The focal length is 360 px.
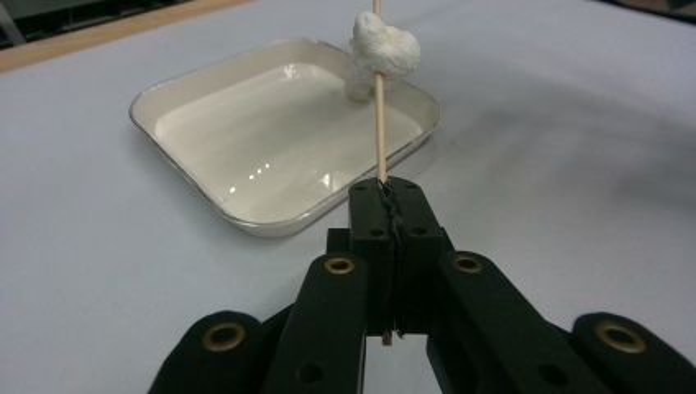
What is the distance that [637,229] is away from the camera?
18.7cm

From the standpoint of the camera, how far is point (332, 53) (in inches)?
10.76

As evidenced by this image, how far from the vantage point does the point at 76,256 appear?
0.165m

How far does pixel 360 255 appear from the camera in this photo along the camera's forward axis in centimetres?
7.8

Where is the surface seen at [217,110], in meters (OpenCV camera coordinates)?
(-0.089, -0.059, 0.242)

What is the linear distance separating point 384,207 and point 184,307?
0.352 ft

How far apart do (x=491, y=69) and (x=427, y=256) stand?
0.268 m

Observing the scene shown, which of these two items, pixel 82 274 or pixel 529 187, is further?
pixel 529 187

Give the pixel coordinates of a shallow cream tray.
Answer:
(247, 222)

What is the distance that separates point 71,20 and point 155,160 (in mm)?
1790

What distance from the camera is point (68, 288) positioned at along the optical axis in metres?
0.155

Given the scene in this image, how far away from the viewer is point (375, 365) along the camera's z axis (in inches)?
5.39

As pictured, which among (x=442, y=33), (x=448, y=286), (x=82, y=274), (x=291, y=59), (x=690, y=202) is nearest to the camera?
(x=448, y=286)

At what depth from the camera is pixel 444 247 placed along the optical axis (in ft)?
0.256

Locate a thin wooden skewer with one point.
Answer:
(381, 123)

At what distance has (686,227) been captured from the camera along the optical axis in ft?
0.618

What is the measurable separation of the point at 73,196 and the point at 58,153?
4.3cm

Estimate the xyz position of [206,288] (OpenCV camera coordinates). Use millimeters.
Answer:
(-63, 40, 157)

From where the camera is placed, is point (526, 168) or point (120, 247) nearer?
point (120, 247)
